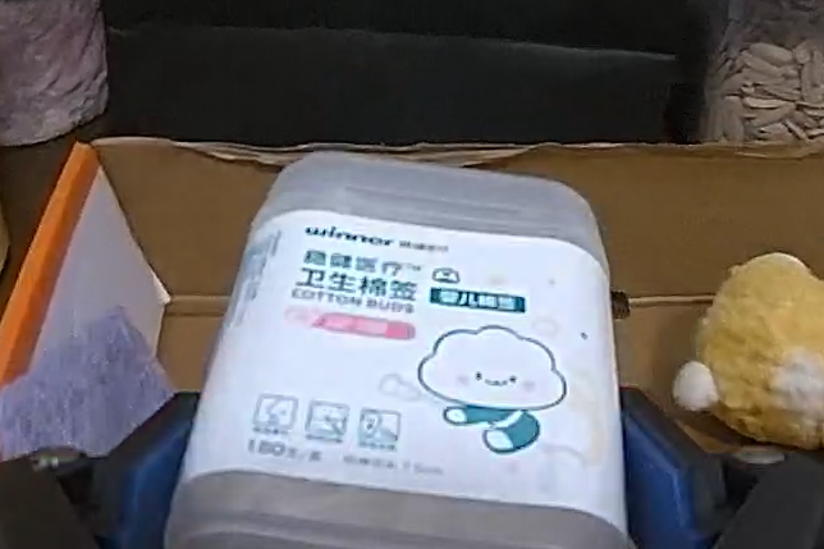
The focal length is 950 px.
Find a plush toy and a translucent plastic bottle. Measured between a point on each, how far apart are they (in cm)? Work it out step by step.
Plush toy: pixel (786, 339), depth: about 27.0 cm
Translucent plastic bottle: pixel (402, 484), depth: about 11.4 cm
Offset in the image plane: about 11.6 cm
Depth offset = 27.0 - 11.4 = 15.6 cm
Distance = sqrt(offset in the image plane^2 + depth offset^2) = sqrt(11.6^2 + 15.6^2) = 19.4 cm
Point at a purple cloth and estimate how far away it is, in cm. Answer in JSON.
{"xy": [88, 385], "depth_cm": 23.5}
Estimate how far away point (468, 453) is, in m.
0.119
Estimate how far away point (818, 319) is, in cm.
27.3
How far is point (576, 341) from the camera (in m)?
0.136
